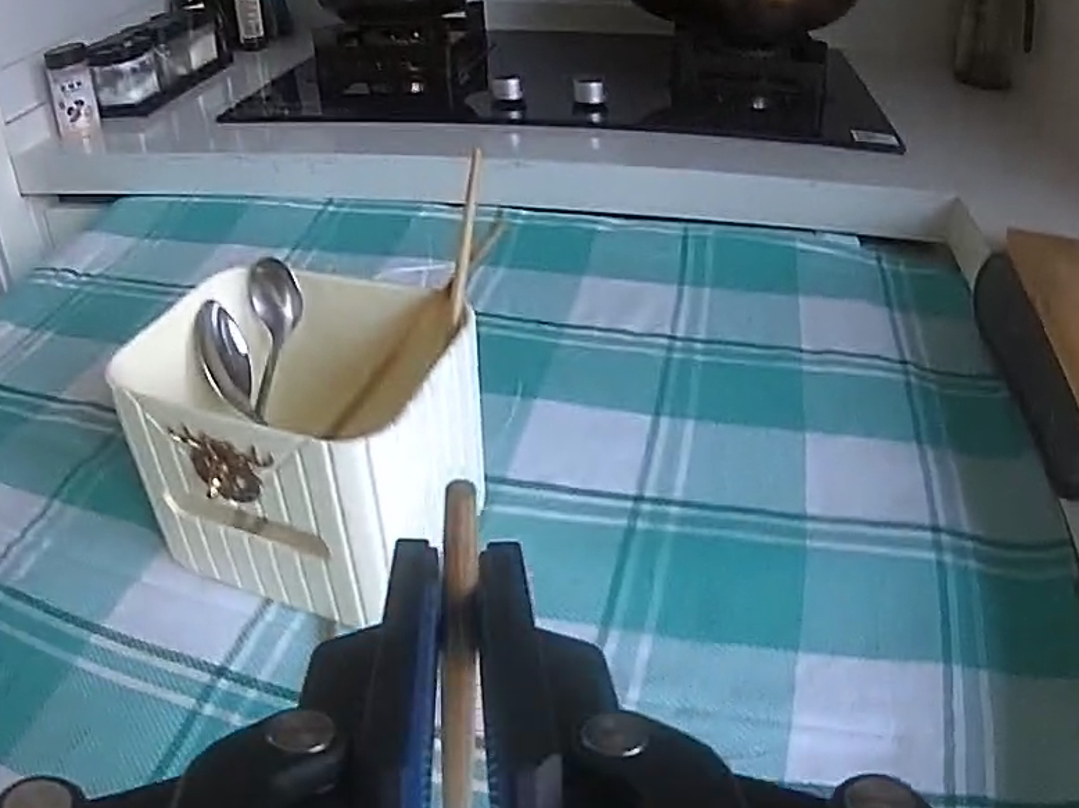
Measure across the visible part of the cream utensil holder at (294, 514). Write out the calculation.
Actual span: about 18.9 cm
Edge pixels: (119, 418), (483, 472)
Span in the image = sqrt((483 - 119)^2 + (472 - 418)^2) = 368 px
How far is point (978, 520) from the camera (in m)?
0.426
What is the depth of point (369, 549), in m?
0.374
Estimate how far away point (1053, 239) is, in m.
0.551
